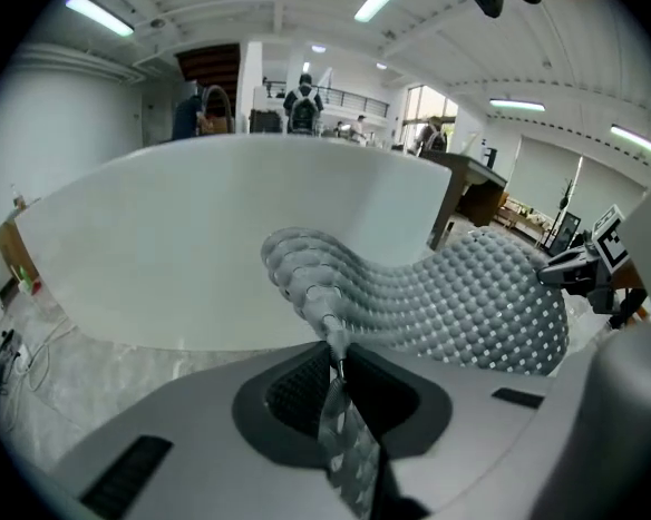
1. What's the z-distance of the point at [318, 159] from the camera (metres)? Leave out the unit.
0.248
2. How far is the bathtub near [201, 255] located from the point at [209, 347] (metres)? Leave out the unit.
0.362
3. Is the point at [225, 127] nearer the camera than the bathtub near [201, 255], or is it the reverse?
bathtub near [201, 255]
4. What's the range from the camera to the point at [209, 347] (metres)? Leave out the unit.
0.455
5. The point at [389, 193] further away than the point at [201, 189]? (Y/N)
Y
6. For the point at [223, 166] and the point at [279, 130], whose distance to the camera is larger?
point at [279, 130]
